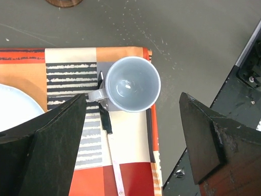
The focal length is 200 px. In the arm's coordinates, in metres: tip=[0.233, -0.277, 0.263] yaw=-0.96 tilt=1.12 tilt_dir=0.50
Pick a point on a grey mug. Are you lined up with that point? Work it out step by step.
Grey mug: pixel (133, 84)
Going straight down, the gripper lands at: (107, 112)
Gap right in the picture ~ 0.045 m
Gap up in the picture ~ 0.050 m
Picture right, in the arm's axes = (cos(yaw), sin(yaw)) = (cos(-0.96), sin(-0.96)) = (0.574, -0.819)
Picture up, in the arm's axes = (-sin(yaw), cos(yaw)) = (0.819, 0.574)
Move = gap right * picture right + gap up * picture up = 0.045 * (0.574, -0.819) + 0.050 * (0.819, 0.574) = (0.067, -0.008) m
Target = tip + move = (0.233, -0.277) + (0.067, -0.008) = (0.300, -0.285) m
Distance to move = sqrt(0.067**2 + (-0.008)**2) = 0.067 m
Lined up (within 0.02 m)? 0.067 >= 0.02, so no
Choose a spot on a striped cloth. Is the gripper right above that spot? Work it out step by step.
Striped cloth: pixel (16, 60)
Going straight down, the gripper lands at: (107, 112)
Gap right in the picture ~ -0.164 m
Gap up in the picture ~ 0.088 m
Picture right, in the arm's axes = (cos(yaw), sin(yaw)) = (cos(-0.96), sin(-0.96)) = (0.574, -0.819)
Picture up, in the arm's axes = (-sin(yaw), cos(yaw)) = (0.819, 0.574)
Move = gap right * picture right + gap up * picture up = -0.164 * (0.574, -0.819) + 0.088 * (0.819, 0.574) = (-0.022, 0.185) m
Target = tip + move = (0.233, -0.277) + (-0.022, 0.185) = (0.211, -0.092) m
Distance to move = sqrt((-0.022)**2 + 0.185**2) = 0.186 m
Lined up (within 0.02 m)? 0.186 >= 0.02, so no
